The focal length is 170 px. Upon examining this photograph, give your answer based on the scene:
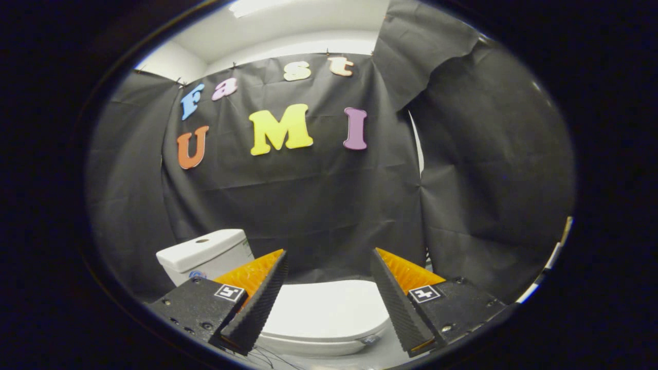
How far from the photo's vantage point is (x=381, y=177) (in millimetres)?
1028

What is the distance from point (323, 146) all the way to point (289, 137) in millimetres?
223

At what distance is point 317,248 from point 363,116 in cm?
106.0

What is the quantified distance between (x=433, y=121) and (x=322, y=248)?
43.36 inches

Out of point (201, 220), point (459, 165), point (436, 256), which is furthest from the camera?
point (201, 220)

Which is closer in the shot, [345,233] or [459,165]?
[459,165]

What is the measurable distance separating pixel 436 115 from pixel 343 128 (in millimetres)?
584

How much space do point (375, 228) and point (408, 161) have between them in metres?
0.547

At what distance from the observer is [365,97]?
100.5 centimetres

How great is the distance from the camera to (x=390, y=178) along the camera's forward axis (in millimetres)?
1007

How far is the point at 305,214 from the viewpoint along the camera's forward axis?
1.020 metres

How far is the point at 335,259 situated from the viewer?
106.4 centimetres

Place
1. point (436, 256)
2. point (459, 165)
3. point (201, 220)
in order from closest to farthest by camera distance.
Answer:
point (459, 165)
point (436, 256)
point (201, 220)

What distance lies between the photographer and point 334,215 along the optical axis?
3.411 ft

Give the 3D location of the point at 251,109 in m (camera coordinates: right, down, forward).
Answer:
(-0.588, -0.641, 0.945)

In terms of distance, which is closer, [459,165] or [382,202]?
[459,165]

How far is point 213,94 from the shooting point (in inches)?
35.39

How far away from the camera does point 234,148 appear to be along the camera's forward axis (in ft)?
3.099

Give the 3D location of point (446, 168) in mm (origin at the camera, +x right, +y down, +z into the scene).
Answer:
(545, -106, 659)

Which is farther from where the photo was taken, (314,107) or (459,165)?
(314,107)

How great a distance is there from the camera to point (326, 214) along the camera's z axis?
1.035 m

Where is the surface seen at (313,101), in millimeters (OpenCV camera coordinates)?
(-137, -665, 969)

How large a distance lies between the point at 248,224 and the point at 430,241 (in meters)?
1.142
